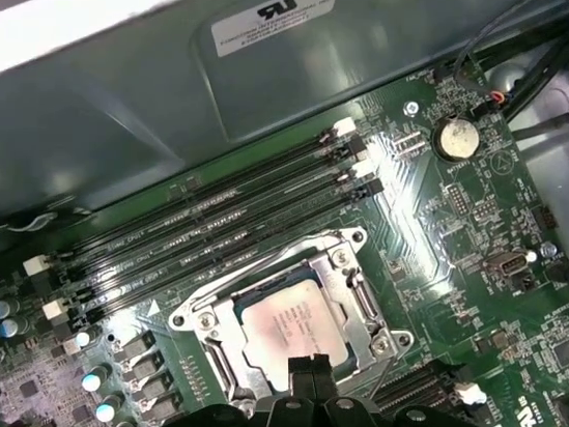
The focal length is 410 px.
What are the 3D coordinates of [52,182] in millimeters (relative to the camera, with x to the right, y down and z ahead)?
(-80, -10, 140)

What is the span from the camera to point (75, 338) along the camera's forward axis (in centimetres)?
18.3

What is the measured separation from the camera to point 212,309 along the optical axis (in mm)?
191

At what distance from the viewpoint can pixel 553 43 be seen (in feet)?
0.744

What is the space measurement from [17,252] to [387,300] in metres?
0.177

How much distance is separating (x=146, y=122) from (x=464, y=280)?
0.167 metres

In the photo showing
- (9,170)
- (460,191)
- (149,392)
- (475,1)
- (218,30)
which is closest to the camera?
(218,30)

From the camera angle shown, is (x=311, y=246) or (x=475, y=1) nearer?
(x=475, y=1)

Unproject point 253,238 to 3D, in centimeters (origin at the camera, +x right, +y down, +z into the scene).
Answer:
(-1.5, 1.2, 19.7)

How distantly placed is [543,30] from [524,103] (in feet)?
0.155

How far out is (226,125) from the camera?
0.160 meters

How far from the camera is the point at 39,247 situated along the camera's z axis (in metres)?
0.190

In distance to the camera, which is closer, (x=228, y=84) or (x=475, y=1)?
(x=228, y=84)

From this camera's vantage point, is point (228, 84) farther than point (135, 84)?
Yes

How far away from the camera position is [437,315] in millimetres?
204

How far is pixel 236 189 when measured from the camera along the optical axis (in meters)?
0.197

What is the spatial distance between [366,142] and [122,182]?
0.381ft

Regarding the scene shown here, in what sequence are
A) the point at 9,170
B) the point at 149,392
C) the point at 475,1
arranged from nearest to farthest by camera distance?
1. the point at 9,170
2. the point at 475,1
3. the point at 149,392

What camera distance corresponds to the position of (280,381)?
0.189m

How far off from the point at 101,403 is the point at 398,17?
195 mm

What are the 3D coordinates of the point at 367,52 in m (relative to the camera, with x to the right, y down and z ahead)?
(0.029, -0.057, 0.145)

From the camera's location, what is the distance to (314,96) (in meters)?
0.177

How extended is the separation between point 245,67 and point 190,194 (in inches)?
3.78
